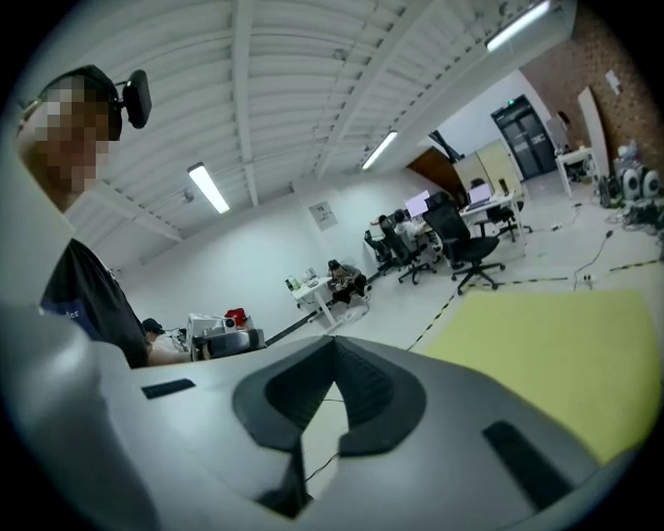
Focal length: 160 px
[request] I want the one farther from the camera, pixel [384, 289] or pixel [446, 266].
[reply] pixel [384, 289]
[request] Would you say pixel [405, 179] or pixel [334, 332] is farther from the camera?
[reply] pixel [405, 179]
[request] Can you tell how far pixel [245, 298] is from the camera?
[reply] about 2.89 metres
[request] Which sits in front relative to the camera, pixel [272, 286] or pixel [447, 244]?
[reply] pixel [447, 244]
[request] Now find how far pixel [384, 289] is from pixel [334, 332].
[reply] about 1.23 metres
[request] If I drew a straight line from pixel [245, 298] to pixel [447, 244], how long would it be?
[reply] about 3.35 metres
